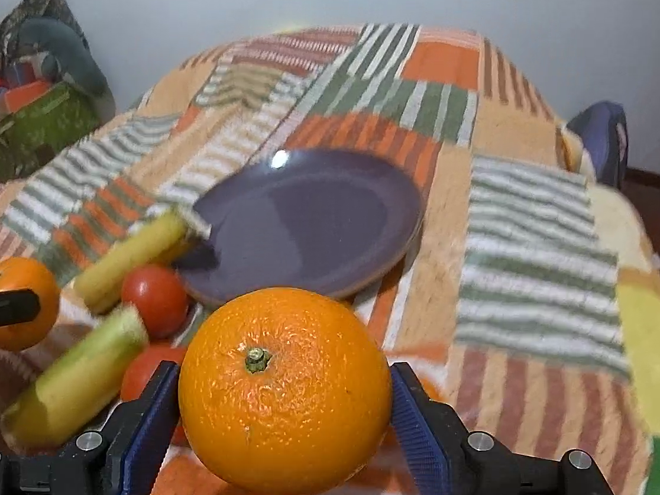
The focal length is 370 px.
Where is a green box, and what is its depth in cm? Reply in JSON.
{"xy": [34, 133], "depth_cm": 112.7}
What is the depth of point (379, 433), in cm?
9.2
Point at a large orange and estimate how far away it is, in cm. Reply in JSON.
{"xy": [284, 390], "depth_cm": 8.8}
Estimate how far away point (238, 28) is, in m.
1.124
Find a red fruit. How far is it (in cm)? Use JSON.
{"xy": [152, 288], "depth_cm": 21.0}
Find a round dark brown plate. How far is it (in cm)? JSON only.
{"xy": [323, 222], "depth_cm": 27.5}
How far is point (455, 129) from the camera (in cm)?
36.5
